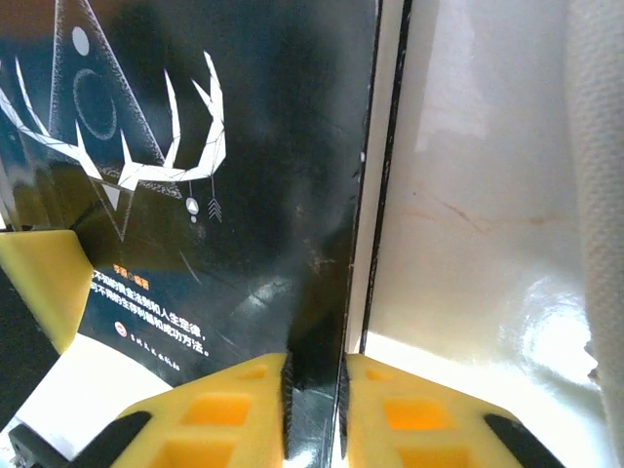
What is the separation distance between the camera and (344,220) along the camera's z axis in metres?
0.08

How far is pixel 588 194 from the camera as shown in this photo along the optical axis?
0.205 feet

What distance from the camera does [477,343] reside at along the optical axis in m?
0.09

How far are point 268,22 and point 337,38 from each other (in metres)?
0.01

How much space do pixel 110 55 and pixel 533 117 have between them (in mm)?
95

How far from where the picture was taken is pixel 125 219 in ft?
0.39

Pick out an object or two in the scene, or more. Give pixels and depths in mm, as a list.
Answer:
- book [224, 195]: 90 mm

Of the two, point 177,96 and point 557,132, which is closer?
point 557,132

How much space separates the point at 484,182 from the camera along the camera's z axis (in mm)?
73

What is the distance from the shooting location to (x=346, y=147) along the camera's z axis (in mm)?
70

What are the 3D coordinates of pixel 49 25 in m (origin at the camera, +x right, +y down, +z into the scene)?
(-0.071, -0.056, 0.103)

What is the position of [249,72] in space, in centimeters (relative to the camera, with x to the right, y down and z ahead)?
(-1.2, -3.1, 7.4)

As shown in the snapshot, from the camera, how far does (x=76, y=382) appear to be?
0.696 feet

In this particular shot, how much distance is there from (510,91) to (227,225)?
0.07 metres

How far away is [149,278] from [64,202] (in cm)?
4.6

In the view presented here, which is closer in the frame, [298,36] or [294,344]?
[298,36]

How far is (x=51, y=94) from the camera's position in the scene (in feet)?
0.38

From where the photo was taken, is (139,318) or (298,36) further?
(139,318)
